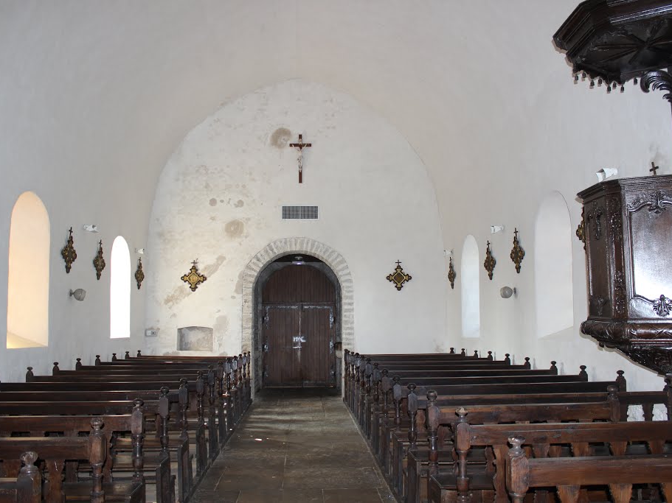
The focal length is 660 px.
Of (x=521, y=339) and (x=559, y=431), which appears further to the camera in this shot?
(x=521, y=339)

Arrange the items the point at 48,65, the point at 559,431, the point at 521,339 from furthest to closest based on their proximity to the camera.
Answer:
the point at 521,339 → the point at 48,65 → the point at 559,431

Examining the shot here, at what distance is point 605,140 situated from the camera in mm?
6717

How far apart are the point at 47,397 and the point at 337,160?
26.8 feet

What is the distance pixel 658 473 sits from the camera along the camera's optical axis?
3022mm

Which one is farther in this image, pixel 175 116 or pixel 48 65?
pixel 175 116

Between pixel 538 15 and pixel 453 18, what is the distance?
5.59 ft

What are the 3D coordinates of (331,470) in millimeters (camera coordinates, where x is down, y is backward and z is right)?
(2287, -6856, -46)

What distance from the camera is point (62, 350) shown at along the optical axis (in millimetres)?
8808

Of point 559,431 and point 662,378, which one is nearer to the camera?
point 559,431

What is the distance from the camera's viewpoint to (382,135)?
13079 mm

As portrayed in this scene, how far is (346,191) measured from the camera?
42.6ft

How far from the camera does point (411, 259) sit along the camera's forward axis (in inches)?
509

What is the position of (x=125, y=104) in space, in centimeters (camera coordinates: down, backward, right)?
(-223, -995, -320)

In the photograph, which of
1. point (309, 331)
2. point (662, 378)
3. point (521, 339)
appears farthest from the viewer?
point (309, 331)

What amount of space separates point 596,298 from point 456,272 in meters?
7.64

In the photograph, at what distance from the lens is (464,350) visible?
11232mm

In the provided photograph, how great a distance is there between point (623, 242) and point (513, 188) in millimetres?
5175

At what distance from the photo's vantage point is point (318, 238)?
1284 centimetres

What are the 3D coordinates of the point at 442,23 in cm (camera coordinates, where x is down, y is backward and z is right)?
(-306, -883, 142)

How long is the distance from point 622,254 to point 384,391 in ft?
10.7

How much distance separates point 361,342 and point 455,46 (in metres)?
5.96

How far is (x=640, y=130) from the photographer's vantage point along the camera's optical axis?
6.02 m
